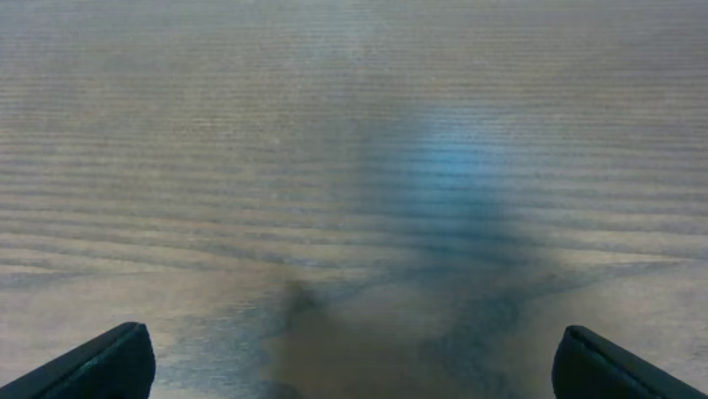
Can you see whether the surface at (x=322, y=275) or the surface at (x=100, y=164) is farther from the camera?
The surface at (x=100, y=164) sits farther back.
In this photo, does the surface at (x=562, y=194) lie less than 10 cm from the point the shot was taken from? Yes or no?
No.
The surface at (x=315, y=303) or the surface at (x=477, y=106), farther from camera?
I think the surface at (x=477, y=106).
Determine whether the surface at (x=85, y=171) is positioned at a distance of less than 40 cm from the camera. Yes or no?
Yes.
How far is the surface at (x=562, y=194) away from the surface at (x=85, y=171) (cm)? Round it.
I'd say 23 cm.
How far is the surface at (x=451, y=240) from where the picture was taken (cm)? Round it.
Approximately 19 cm.
